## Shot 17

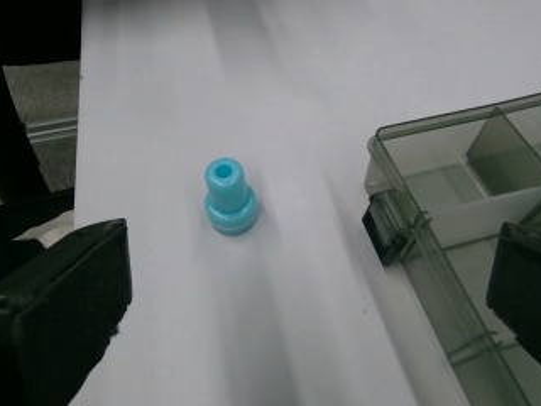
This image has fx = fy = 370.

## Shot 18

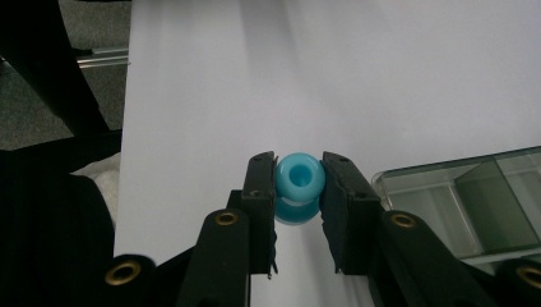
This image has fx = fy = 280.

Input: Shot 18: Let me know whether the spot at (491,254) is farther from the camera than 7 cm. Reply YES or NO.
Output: YES
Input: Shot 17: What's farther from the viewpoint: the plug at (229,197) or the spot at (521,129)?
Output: the spot at (521,129)
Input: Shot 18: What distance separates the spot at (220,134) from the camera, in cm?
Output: 20.5 cm
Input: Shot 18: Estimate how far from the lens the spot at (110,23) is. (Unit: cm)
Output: 127.1 cm
